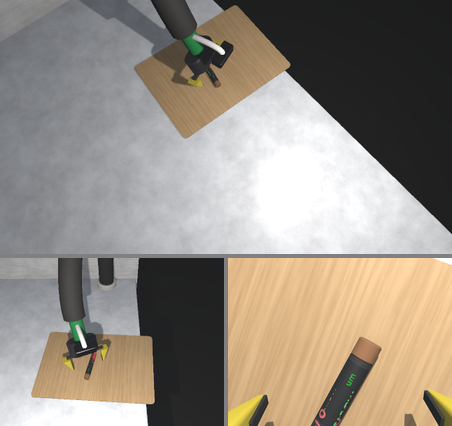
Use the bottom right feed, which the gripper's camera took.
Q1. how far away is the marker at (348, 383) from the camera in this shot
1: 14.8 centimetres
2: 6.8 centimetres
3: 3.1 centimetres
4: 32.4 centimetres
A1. 1

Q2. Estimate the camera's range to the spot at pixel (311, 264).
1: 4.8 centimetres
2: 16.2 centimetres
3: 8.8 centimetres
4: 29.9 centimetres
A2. 2

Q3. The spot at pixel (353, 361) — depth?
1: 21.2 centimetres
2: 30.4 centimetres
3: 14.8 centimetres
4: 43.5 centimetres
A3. 3

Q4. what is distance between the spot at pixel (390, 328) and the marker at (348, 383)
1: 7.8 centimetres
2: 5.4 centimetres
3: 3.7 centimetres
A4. 2

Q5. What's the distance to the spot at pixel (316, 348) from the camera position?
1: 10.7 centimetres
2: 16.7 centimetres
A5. 2

